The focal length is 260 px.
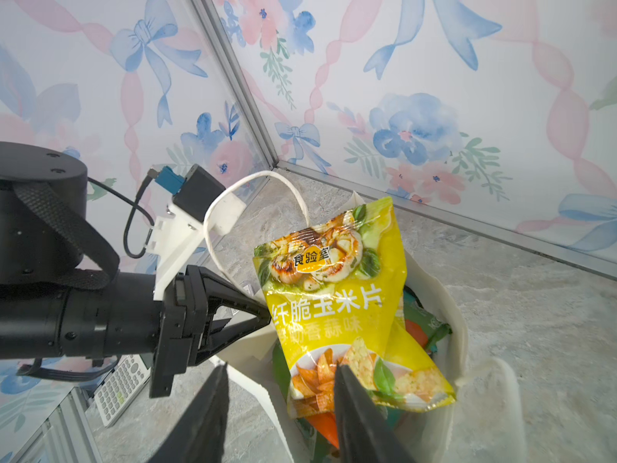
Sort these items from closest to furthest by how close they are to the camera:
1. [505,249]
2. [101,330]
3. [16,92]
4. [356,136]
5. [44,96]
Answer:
1. [101,330]
2. [16,92]
3. [44,96]
4. [505,249]
5. [356,136]

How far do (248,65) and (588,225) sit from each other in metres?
0.661

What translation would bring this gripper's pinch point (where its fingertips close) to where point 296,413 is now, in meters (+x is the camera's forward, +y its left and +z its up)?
(0.115, -0.001, -0.087)

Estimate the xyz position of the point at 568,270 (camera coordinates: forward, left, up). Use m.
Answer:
(0.440, -0.391, -0.055)

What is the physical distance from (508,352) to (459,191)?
255 mm

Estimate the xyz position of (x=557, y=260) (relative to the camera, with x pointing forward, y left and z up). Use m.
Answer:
(0.463, -0.396, -0.044)

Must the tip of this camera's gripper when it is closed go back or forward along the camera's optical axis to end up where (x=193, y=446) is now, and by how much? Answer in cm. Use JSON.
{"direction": "back", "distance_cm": 3.7}

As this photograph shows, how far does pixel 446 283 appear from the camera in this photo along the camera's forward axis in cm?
46.9

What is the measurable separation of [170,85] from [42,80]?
20.5 centimetres

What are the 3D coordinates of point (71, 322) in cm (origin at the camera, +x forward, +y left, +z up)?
(15.0, 15.1, -5.4)

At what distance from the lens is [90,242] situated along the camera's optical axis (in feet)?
0.439

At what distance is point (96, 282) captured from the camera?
160mm

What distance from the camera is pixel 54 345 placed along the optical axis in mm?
147

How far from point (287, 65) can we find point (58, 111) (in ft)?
1.318

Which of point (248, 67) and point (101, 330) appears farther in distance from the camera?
point (248, 67)

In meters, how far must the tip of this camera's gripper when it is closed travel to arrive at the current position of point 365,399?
0.031

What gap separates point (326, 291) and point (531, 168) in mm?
399

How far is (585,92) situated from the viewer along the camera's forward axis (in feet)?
1.060

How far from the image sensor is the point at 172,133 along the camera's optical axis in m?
0.538

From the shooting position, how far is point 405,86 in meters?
0.422

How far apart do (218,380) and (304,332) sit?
12.5cm

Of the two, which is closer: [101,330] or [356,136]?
[101,330]

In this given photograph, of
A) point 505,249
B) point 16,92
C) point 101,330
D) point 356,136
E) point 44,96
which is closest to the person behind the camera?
point 101,330

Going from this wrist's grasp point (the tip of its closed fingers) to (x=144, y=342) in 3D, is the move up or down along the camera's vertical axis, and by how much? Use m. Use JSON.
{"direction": "down", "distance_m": 0.024}

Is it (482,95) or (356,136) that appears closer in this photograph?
(482,95)

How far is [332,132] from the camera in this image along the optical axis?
1.914 feet

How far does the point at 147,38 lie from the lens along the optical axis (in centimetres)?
44.7
